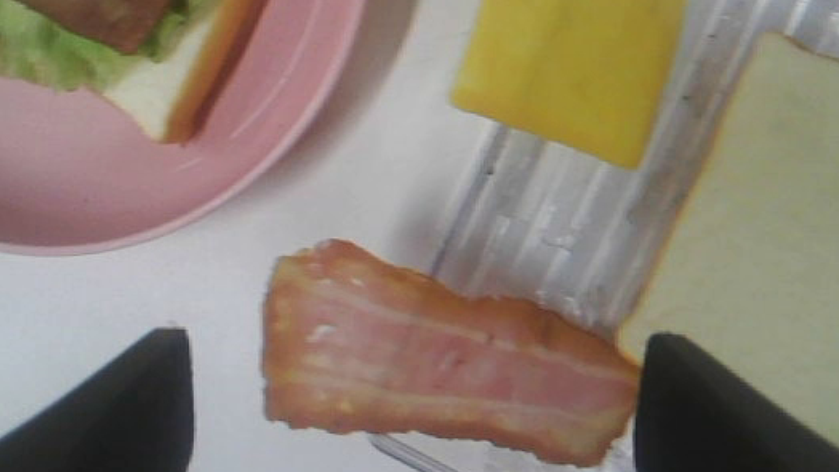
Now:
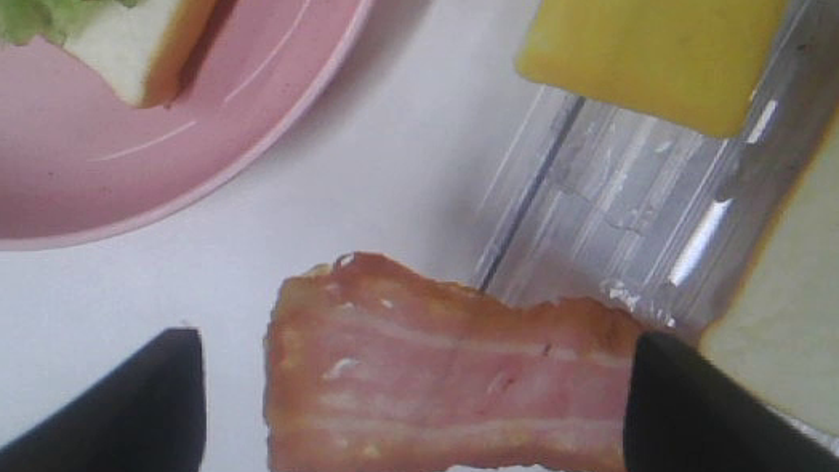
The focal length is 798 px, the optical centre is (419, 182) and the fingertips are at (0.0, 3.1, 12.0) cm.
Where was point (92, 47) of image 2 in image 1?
[126, 94]
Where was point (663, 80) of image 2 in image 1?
[566, 115]
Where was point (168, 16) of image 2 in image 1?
[187, 70]
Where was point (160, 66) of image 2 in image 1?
[180, 110]
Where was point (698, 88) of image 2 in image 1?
[597, 123]
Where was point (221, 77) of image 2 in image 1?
[227, 121]
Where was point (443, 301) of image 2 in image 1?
[401, 283]
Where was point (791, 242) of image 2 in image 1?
[682, 250]
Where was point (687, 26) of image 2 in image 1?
[582, 73]
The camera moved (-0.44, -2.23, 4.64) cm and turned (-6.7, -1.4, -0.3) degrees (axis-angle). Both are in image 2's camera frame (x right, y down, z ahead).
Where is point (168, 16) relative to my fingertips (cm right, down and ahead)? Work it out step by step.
Match in image 1: (187, 70)
Lens distortion: small
Corrected for the turn = (187, 70) rotated by (6.7, 1.4, 0.3) degrees = (204, -27)
Parallax in y = -27 − 16 = -43 px
Pixels from centre = -27 − 182 = -209 px
Depth = (focal length × move down − pixels from centre × move ahead) ÷ parallax = (798 × (-2.23) − (-209) × 4.64) ÷ (-43) = (-1779.54 − (-969.76)) ÷ (-43) = -809.78 ÷ (-43) = 18.8 cm
Right of the camera = (x − centre x) × depth ÷ focal length = (168 − 419) × 18.8 ÷ 798 = -5.9 cm
Down from the camera = (y − centre y) × depth ÷ focal length = (16 − 182) × 18.8 ÷ 798 = -3.9 cm
Offset = (right, down, depth) − fingertips = (-5.9, -3.9, 18.8) − (0.0, 3.1, 12.0) = (-5.9, -7.0, 6.8) cm
Between the fingers? no
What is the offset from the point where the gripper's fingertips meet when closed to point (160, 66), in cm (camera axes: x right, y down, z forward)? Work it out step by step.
Match in image 1: (180, 110)
Lens distortion: small
Corrected for the turn = (180, 110) rotated by (6.7, 1.4, 0.3) degrees = (198, 14)
Parallax in y = 14 − 66 = -52 px
Pixels from centre = 14 − 182 = -168 px
Depth = (focal length × move down − pixels from centre × move ahead) ÷ parallax = (798 × (-2.23) − (-168) × 4.64) ÷ (-52) = (-1779.54 − (-779.52)) ÷ (-52) = -1000.02 ÷ (-52) = 19.2 cm
Right of the camera = (x − centre x) × depth ÷ focal length = (160 − 419) × 19.2 ÷ 798 = -6.2 cm
Down from the camera = (y − centre y) × depth ÷ focal length = (66 − 182) × 19.2 ÷ 798 = -2.8 cm
Offset = (right, down, depth) − fingertips = (-6.2, -2.8, 19.2) − (0.0, 3.1, 12.0) = (-6.2, -5.9, 7.2) cm
Between the fingers? no
